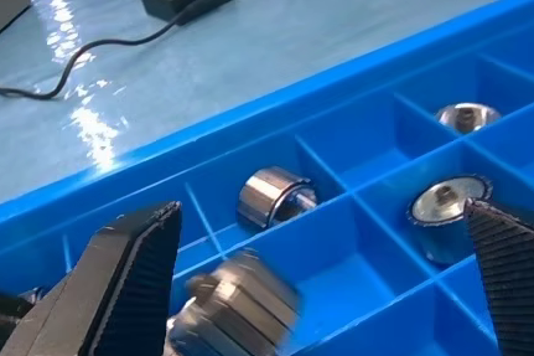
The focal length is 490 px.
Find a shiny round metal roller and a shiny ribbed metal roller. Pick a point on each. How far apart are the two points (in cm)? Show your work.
Shiny round metal roller: at (276, 195), depth ≈ 20.0 cm
Shiny ribbed metal roller: at (229, 329), depth ≈ 13.0 cm
Difference in the image plane ≈ 3.4 cm
Depth difference = 20.0 - 13.0 = 7.0 cm
Total distance = sqrt(difference in the image plane^2 + depth difference^2) = sqrt(3.4^2 + 7.0^2) = 7.8 cm
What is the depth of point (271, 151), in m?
0.215
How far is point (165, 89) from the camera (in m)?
0.375
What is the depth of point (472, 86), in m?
0.241
